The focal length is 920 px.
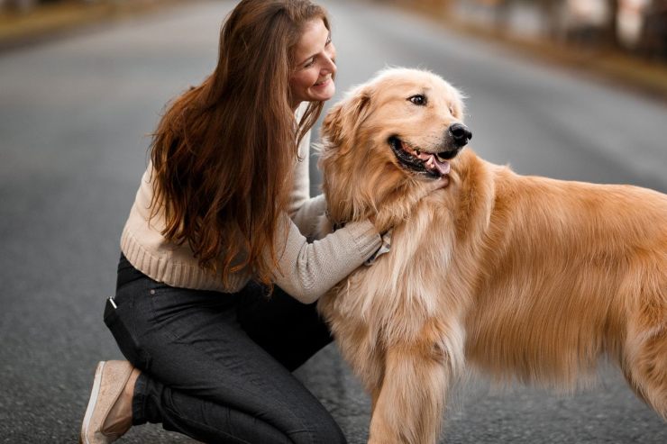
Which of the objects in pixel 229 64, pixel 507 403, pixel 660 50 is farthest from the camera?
pixel 660 50

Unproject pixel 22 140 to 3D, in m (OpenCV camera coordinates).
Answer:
(-3.28, -0.86, 9.71)

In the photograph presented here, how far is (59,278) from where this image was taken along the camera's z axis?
17.8 ft

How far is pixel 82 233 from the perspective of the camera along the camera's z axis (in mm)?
6391

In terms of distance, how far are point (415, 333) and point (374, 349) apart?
0.57ft

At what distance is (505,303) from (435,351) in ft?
1.11

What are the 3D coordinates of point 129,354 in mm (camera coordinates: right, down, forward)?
(-718, 466, 3238)

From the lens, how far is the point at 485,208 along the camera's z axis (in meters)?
3.21

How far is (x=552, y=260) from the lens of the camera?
321 centimetres

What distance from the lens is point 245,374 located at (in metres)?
3.13

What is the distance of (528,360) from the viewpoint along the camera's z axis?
10.9 ft

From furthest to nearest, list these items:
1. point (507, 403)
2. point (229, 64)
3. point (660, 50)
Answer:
point (660, 50) → point (507, 403) → point (229, 64)

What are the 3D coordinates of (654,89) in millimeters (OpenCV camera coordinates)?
(5444, -2245, 15609)

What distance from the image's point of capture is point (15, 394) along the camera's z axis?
12.5 ft

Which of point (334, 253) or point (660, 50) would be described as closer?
point (334, 253)

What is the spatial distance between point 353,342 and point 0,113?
896cm

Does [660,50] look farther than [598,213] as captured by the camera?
Yes

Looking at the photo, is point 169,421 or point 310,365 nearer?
point 169,421

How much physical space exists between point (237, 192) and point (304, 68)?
50 centimetres

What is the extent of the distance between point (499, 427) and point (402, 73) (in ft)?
4.94

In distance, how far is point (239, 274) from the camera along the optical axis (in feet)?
10.9

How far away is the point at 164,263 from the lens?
10.7 ft

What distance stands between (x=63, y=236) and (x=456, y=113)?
3.80 meters
